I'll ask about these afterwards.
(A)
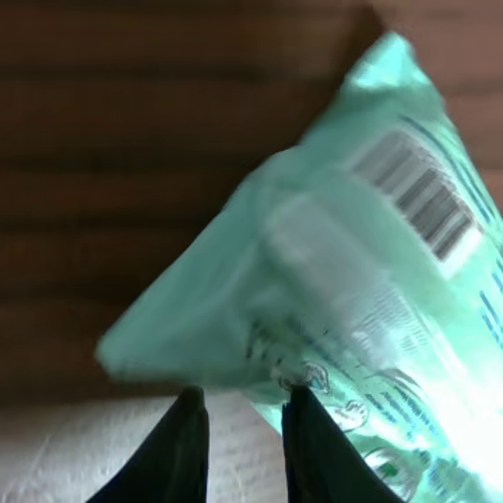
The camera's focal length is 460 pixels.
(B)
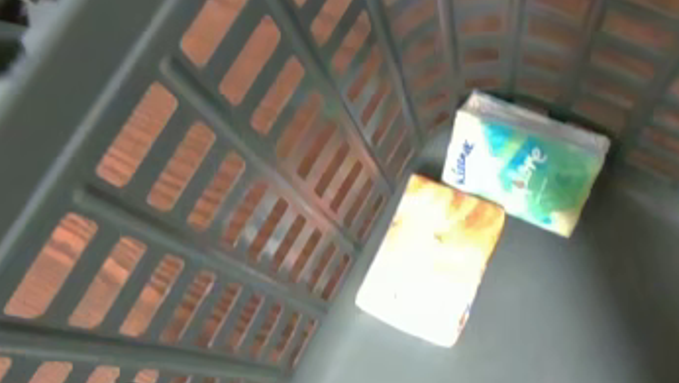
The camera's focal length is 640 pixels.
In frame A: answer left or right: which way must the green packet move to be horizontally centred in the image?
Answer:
left
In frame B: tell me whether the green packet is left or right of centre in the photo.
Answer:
right
